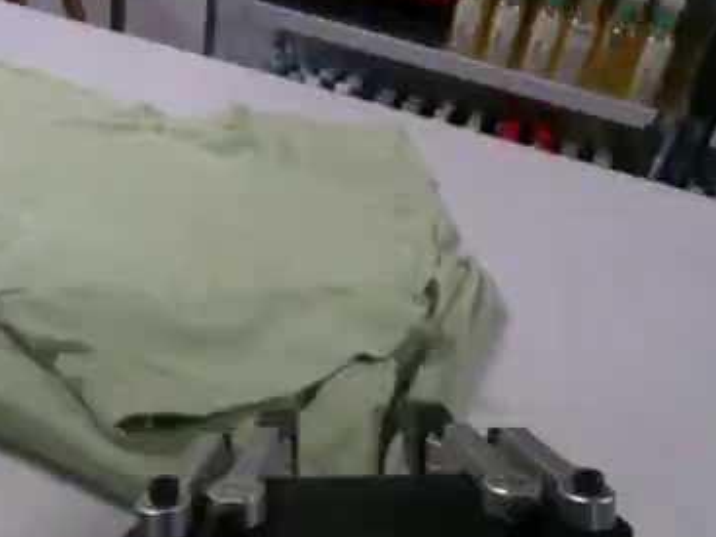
What distance separates the surface at (596,454) from the surface at (654,12)? A rough figure will do. Answer in a sentence.
It comes to 1182 millimeters.
What is the range offset of the surface at (12,77) behind the surface at (278,389)? A rough figure will do. Tell me briefly.
257 millimeters farther.
Looking at this photo, what's the depth of the surface at (654,12)? A rough figure will do. Answer in a sentence.
The surface at (654,12) sits about 1236 millimeters away.
